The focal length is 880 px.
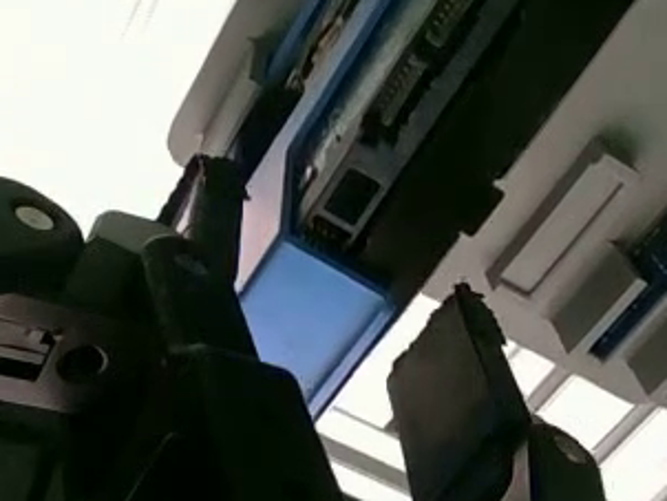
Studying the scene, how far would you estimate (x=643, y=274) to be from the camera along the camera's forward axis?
0.294 meters

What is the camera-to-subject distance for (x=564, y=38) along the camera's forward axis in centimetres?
12.2

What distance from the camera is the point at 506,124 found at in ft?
0.418

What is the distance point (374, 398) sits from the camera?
34.1 centimetres

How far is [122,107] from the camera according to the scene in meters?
0.283

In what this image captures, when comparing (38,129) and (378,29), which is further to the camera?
(38,129)

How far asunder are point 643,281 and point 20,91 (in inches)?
8.18

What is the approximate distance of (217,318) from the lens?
0.103 meters

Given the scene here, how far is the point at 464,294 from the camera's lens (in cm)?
15.4

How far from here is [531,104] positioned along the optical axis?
126 mm

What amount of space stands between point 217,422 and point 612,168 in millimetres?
225

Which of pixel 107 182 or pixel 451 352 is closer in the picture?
pixel 451 352

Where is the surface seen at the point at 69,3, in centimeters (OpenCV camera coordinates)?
(-8.0, -7.5, 26.7)

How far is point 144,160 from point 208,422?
0.724ft

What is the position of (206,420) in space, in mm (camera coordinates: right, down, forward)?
(-12, 16, 82)

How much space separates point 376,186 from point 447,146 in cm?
1.2

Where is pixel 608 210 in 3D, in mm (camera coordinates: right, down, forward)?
(88, -12, 290)

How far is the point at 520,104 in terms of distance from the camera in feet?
0.414

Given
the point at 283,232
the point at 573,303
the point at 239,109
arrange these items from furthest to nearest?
the point at 573,303
the point at 239,109
the point at 283,232

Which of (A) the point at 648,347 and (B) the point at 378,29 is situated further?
(A) the point at 648,347

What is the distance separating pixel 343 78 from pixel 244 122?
0.111m

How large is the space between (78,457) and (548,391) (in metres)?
0.269

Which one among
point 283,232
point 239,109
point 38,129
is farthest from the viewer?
point 38,129
